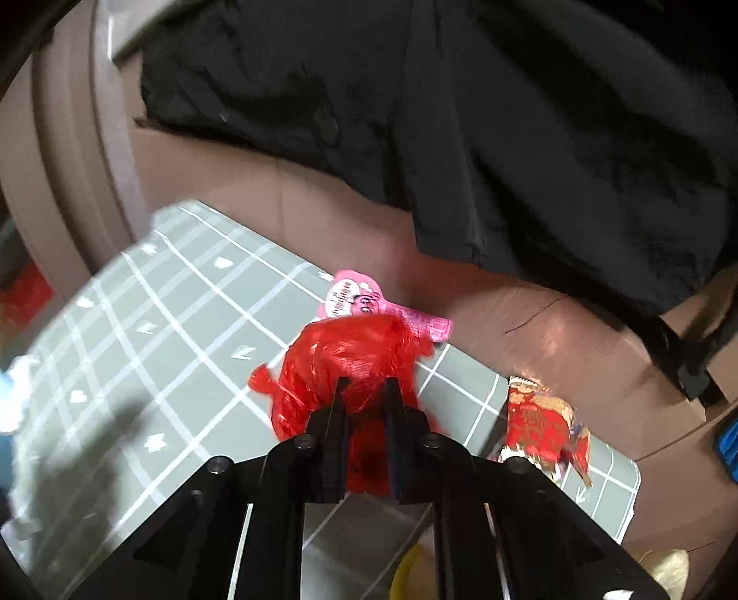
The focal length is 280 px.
Which is farther from the spot the photo was taken from, the spot at pixel 394,238 or the spot at pixel 363,295? Answer in a sentence.
In terms of distance to the camera, between the spot at pixel 394,238 and the spot at pixel 363,295 the larger belongs to the spot at pixel 363,295.
camera to the spot at pixel 278,156 longer than camera to the spot at pixel 220,254? Answer yes or no.
No.
How far does the spot at pixel 234,231 lie from the point of view of this shot? Answer in a sentence.
The spot at pixel 234,231 is at a depth of 279 millimeters.
Is distance camera to the spot at pixel 326,546 smaller than 70 millimeters? Answer yes or no.
No.
For this image, determine the depth of the spot at pixel 213,366. Answer in a sentence.
Measured from the camera, the spot at pixel 213,366 is 189 millimeters away.
Estimate the real-world distance between the spot at pixel 326,546 and the spot at pixel 213,366. Answer in a sentence.
The straight-line distance between the spot at pixel 326,546 and the spot at pixel 213,366 is 149 millimeters.
dist the spot at pixel 278,156 to the spot at pixel 220,254? Answer in a sentence.
The vector from the spot at pixel 278,156 to the spot at pixel 220,254 has a length of 118 millimeters.
